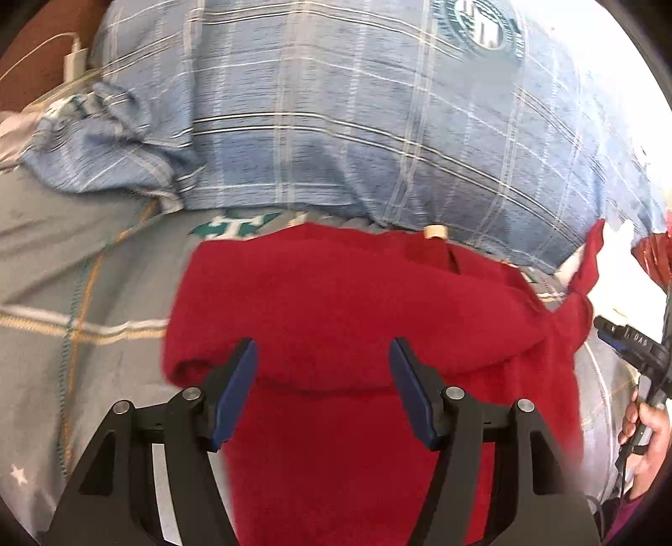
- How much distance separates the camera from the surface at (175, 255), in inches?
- ~8.9 inches
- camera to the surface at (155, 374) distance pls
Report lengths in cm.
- ~14.6 centimeters
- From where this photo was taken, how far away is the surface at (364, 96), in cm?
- ~22.9 centimeters
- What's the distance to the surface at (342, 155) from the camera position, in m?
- ~0.259 meters
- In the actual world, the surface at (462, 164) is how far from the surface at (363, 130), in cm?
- ~13.0 centimeters
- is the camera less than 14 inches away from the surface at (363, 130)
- yes
